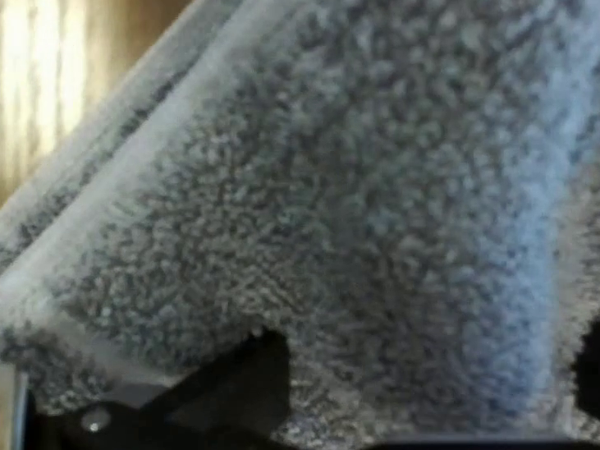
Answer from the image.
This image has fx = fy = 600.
* **range to the folded grey towel at pixel (x=375, y=187):** 10.3 cm.
* **point (x=278, y=55) z-depth:** 9.7 cm.
* **nearer to lens (point (x=556, y=350) / point (x=129, y=195)):** Point (x=129, y=195).
* **viewer distance to point (x=13, y=162):** 12.4 cm.
* **Distance (the folded grey towel at pixel (x=375, y=187), point (x=32, y=329)):** 7.3 cm.
* **point (x=68, y=251) z distance from camera:** 11.5 cm.
* **distance camera to point (x=484, y=195):** 10.1 cm.
